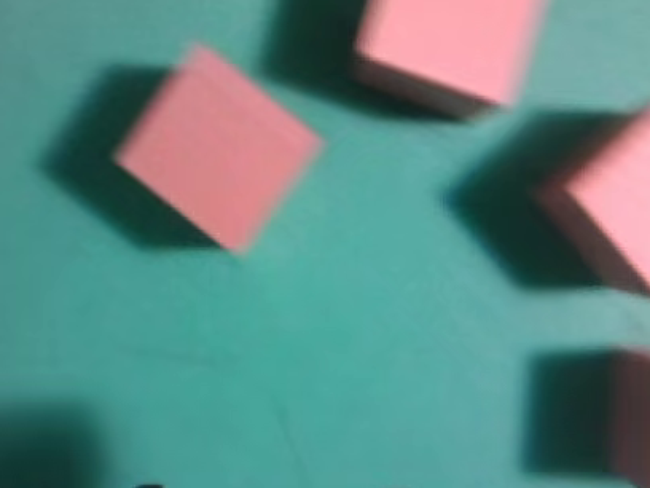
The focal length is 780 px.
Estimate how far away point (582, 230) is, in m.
0.173
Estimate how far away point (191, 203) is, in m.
0.160
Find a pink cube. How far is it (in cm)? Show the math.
Location: (212, 144)
Opposite edges: (155, 99), (281, 198)
Apparent size = √((281 - 155)² + (198 - 99)²) = 160 px
Physical size ≈ 3.2 cm
Depth = focal length × physical size / apparent size = 780 × 3.2 / 160 = 15.6 cm
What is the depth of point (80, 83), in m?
0.188
